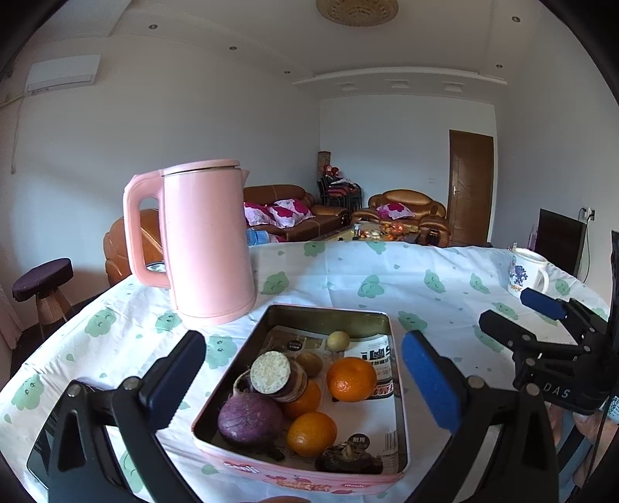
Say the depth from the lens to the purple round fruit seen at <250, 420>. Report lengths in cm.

13.5cm.

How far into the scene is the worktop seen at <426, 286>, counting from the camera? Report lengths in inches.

16.8in.

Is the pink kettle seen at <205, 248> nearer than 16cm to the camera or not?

No.

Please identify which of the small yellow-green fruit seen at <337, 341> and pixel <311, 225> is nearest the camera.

The small yellow-green fruit seen at <337, 341>.

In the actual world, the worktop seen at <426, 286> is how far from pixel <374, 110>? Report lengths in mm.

4591mm.

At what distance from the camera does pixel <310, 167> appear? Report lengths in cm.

431.7cm.

